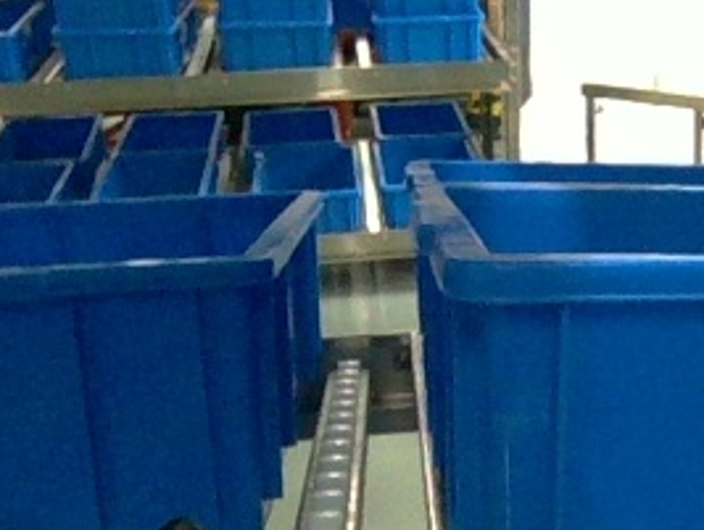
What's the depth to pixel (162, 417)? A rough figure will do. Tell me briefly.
Close to 0.62 m.
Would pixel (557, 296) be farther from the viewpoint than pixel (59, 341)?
no
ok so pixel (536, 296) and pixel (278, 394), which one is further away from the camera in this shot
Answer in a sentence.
Pixel (278, 394) is the farther one.
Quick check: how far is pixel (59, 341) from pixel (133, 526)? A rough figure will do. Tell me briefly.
~0.12 m
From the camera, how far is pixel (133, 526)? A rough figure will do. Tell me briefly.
Close to 0.64 m.
